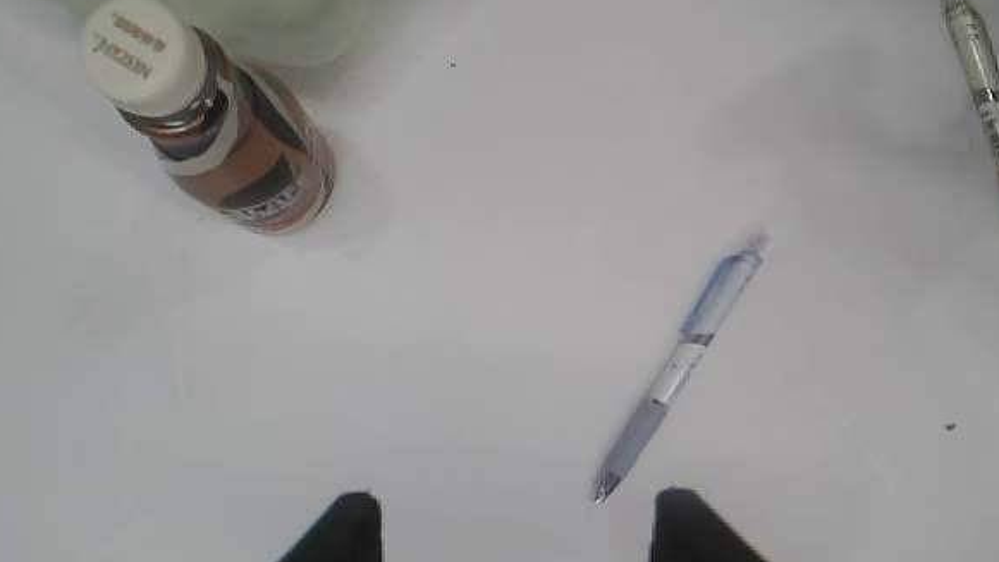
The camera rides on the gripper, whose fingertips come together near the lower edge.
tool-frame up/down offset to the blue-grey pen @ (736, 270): down 4 cm
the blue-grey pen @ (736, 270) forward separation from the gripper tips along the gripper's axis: 28 cm
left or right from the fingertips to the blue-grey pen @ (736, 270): right
